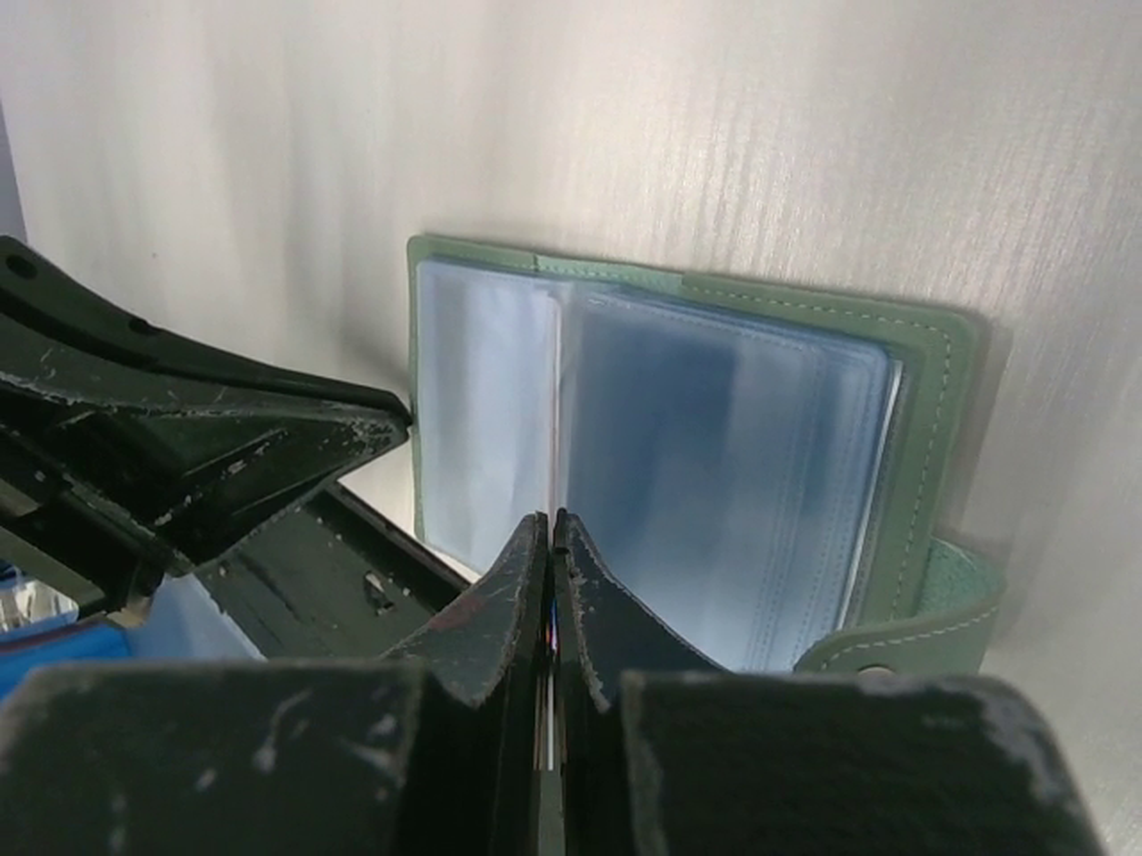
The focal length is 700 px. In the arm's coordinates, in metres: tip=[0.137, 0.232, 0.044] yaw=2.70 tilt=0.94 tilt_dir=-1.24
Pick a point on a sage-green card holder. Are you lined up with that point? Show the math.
Sage-green card holder: at (746, 437)
Spot straight below the gripper: (632, 498)
Offset right in the image ≈ 0.029 m
Offset up in the image ≈ 0.020 m
Image right, in the arm's axes = (cos(yaw), sin(yaw)) = (cos(2.70), sin(2.70)) = (-0.904, 0.427)
Image up, in the arm's axes = (-sin(yaw), cos(yaw)) = (-0.427, -0.904)
Move = offset right × image right + offset up × image up = 0.029 × (-0.904, 0.427) + 0.020 × (-0.427, -0.904) = (-0.035, -0.006) m
New position = tip + move = (0.137, 0.232) + (-0.035, -0.006) = (0.102, 0.226) m
Distance to move = √((-0.035)² + (-0.006)²) = 0.036 m
Lined up (within 0.02 m)? 0.036 ≥ 0.02, so no
